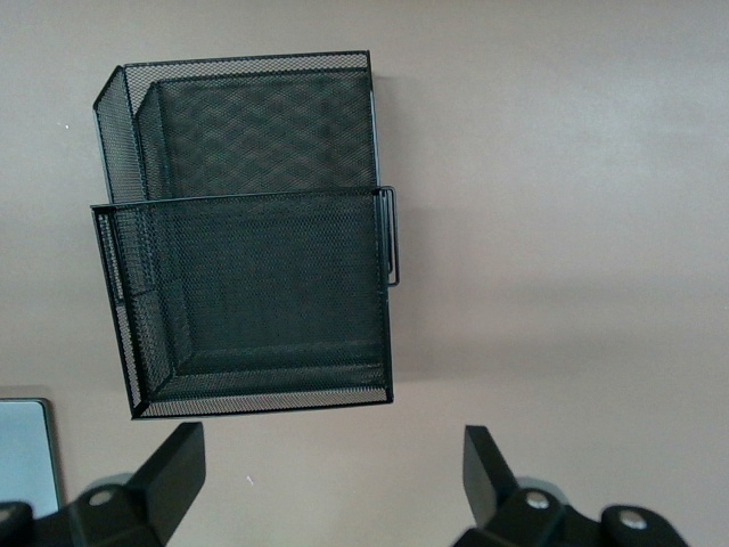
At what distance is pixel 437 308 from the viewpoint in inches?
21.44

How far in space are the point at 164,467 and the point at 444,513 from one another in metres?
0.57

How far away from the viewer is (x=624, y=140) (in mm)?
510

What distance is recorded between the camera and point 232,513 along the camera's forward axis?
0.59m

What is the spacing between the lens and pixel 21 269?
0.53 meters

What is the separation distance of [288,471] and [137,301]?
12.07 inches

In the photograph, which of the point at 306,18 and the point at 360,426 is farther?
the point at 360,426

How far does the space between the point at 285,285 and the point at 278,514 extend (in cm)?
32.1

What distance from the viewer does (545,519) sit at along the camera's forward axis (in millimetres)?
98

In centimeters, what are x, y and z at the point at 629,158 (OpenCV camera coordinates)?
(30.8, -13.7, 51.4)

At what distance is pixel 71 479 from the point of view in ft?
1.91

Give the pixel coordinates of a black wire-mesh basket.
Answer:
[252,228]

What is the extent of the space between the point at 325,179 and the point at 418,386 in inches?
11.15

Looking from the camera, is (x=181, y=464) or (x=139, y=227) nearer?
(x=181, y=464)

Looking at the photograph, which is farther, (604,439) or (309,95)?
(604,439)

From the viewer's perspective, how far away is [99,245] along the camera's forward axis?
0.39 meters

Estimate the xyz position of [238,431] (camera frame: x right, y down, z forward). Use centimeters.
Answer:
(-16.8, 20.3, 57.2)

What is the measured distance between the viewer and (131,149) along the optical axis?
0.44 meters
